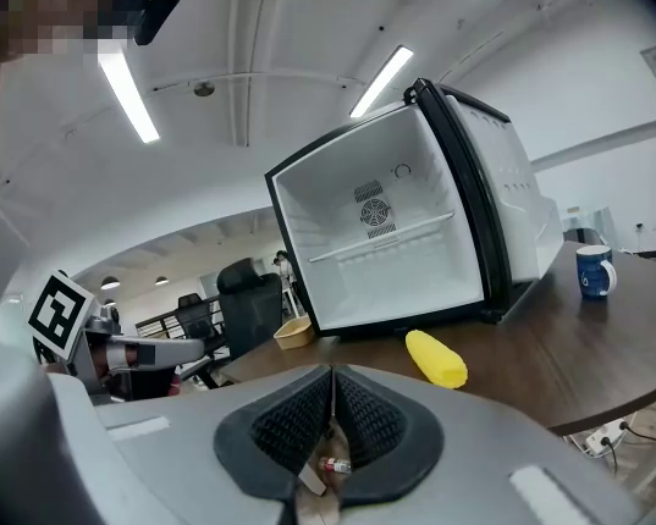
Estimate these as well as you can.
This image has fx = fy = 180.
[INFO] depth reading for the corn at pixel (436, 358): 0.21 meters
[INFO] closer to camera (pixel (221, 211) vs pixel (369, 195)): pixel (369, 195)
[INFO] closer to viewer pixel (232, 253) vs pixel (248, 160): pixel (248, 160)
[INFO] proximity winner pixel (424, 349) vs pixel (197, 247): pixel (424, 349)
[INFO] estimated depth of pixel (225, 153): 2.84 meters
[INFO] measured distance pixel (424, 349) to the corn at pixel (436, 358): 0.04 meters
